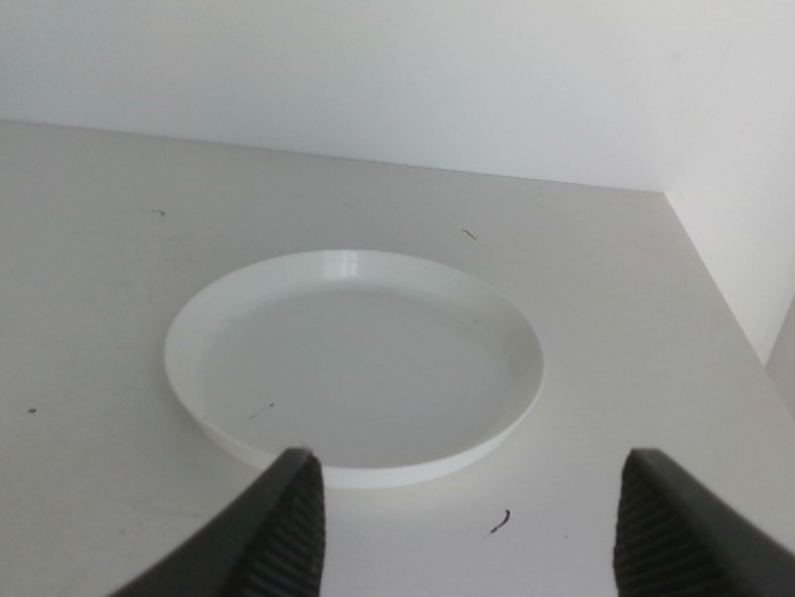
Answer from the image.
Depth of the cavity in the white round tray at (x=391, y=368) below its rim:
1.7 cm
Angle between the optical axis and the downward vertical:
58 deg
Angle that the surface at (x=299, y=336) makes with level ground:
1 deg
